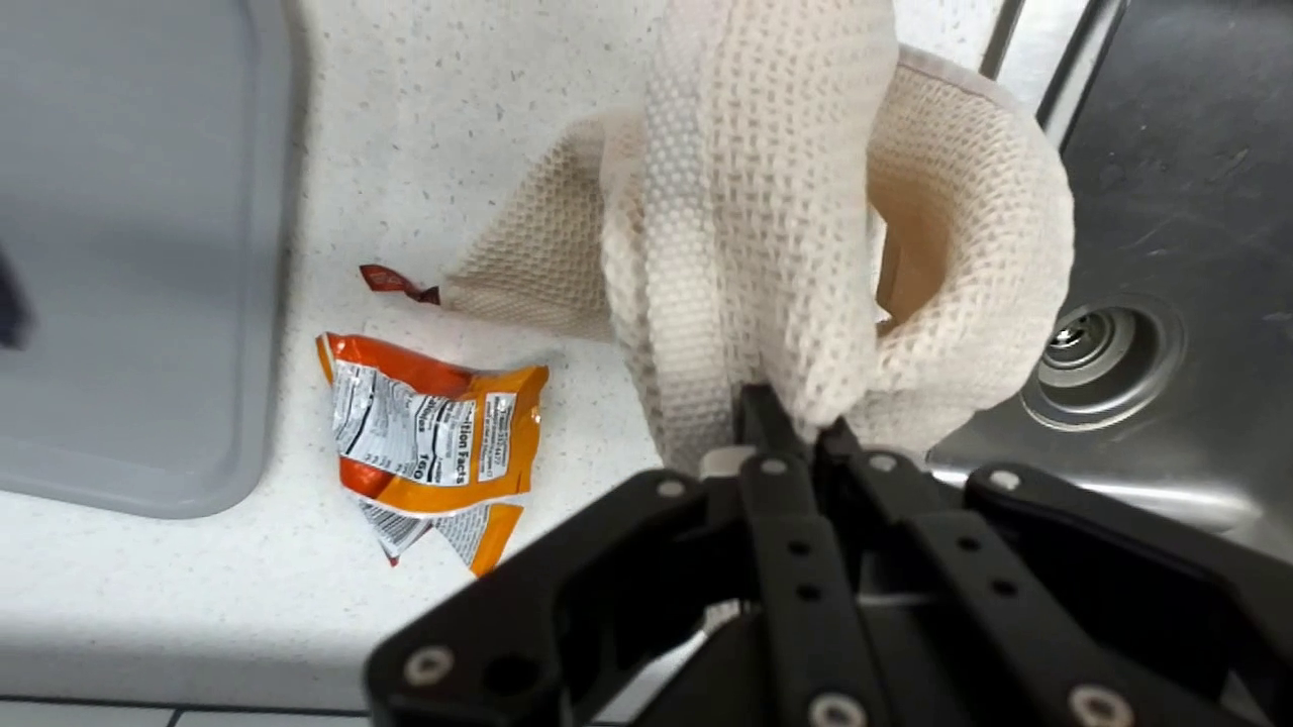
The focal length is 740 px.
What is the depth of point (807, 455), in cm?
15.0
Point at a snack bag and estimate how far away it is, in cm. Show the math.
Position in the image: (432, 420)
Edge pixels: (337, 443), (529, 476)
Span in pixels = sqrt((529 - 337)**2 + (476 - 443)**2) = 195 px
Actual span ~ 9.2 cm
Distance = focal length * actual span / span in pixels = 740 * 9.2 / 195 = 34.9 cm
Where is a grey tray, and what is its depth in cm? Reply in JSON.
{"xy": [145, 82], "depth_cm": 28.6}
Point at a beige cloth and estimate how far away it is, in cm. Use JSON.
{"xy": [680, 240], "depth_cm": 15.7}
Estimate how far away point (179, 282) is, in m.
0.33
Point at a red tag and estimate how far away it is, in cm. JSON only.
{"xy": [384, 281], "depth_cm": 33.6}
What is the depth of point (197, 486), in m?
0.39
